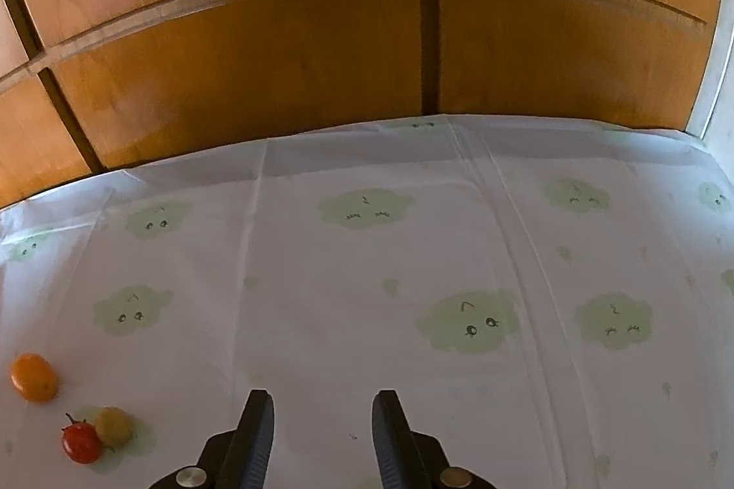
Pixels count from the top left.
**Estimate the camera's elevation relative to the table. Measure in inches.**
8.0

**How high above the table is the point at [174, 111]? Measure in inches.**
1.6

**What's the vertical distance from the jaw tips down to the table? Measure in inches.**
3.1

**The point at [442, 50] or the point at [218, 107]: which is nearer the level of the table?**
point at [218, 107]

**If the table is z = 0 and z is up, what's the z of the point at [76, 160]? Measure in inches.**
0.7

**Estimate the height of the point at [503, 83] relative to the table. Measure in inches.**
1.4

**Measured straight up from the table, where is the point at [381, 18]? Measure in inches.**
4.1

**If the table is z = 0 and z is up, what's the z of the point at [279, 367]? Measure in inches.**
0.0

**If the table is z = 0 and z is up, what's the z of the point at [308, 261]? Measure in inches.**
0.0

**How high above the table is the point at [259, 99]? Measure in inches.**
1.4

